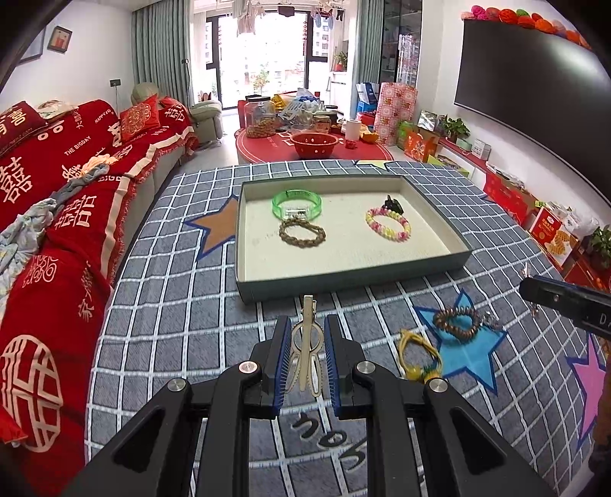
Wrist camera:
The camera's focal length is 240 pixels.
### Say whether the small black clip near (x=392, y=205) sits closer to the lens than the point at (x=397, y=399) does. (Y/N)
N

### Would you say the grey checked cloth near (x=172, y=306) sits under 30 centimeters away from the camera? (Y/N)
Y

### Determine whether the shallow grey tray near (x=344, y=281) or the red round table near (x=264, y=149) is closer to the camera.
shallow grey tray

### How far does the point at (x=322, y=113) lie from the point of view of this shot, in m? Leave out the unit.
1.118

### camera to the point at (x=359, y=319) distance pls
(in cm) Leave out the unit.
22.5

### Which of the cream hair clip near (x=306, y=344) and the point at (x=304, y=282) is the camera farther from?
point at (x=304, y=282)

